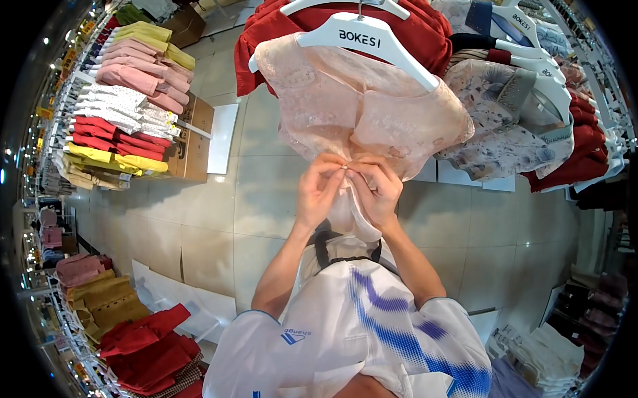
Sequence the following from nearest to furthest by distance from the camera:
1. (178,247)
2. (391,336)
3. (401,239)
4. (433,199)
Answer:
(391,336)
(401,239)
(433,199)
(178,247)

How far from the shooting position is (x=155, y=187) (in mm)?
1683

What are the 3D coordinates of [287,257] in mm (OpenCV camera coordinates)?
(-57, 106, 367)

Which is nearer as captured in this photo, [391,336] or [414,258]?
[391,336]

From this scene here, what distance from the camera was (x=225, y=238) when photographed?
1.581 m

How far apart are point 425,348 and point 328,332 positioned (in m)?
0.136

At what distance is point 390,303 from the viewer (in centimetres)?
31.2

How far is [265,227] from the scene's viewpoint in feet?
4.971

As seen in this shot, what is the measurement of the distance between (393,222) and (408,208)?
3.896ft

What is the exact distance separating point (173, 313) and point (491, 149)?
1.641 meters

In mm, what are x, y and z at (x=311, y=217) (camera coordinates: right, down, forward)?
(-12, 29, 334)

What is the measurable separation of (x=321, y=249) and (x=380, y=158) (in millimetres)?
328

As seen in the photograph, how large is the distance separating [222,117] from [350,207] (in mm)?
1701

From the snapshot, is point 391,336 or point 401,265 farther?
point 401,265

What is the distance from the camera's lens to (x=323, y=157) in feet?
1.078

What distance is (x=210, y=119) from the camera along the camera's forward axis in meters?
1.577

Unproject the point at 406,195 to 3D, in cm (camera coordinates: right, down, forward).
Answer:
(63.1, -2.6, 143.9)

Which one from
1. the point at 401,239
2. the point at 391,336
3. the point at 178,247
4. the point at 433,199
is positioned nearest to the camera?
the point at 391,336

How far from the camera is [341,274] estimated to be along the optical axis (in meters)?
0.407

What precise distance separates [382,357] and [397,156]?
327 mm

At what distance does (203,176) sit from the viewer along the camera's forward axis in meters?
1.534

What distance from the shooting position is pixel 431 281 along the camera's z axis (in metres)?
0.358
